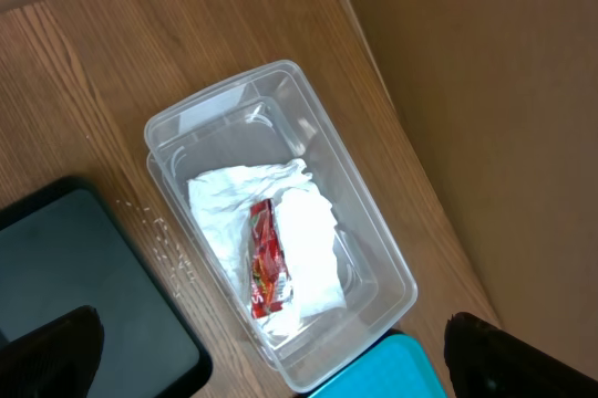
axial distance tip to the red wrapper: 26 cm.
